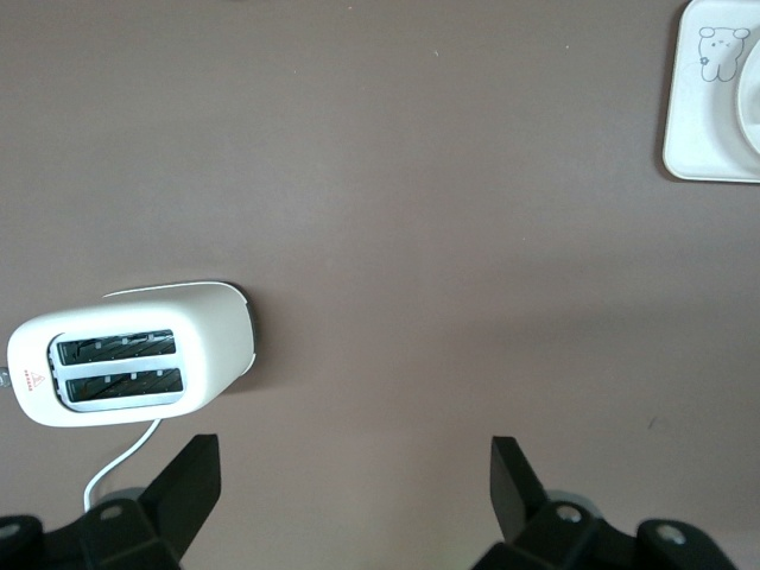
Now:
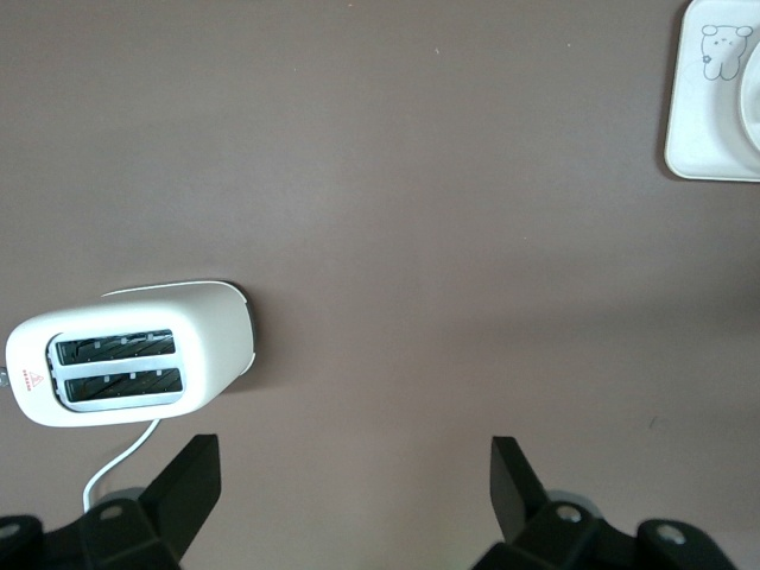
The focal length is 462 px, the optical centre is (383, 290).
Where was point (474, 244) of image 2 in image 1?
[473, 244]
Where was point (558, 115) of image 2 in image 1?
[557, 117]
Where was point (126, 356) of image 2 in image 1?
[127, 357]
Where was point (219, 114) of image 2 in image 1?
[219, 116]
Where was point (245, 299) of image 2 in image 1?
[245, 300]
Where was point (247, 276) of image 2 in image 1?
[248, 276]
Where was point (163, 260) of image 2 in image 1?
[164, 261]
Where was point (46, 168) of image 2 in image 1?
[48, 169]
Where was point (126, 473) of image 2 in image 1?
[127, 473]
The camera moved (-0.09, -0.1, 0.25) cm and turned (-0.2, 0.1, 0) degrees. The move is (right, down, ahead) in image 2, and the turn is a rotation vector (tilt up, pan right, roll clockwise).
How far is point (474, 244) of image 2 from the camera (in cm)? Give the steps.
Match in image 1: (473, 244)
Lens distortion: small
With the camera's turn undone = (473, 244) rotated by (0.2, -0.1, 0) degrees = (472, 242)
Disparity in x = 472 - 474 = -2 px, too small to triangulate
Depth by eye: about 60.4 cm
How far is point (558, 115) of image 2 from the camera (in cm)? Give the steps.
Match in image 1: (557, 117)
Lens distortion: small
With the camera's turn undone = (557, 117) rotated by (0.2, -0.1, 0) degrees = (556, 115)
Disparity in x = 556 - 558 = -2 px, too small to triangulate
Depth by eye: about 57.6 cm
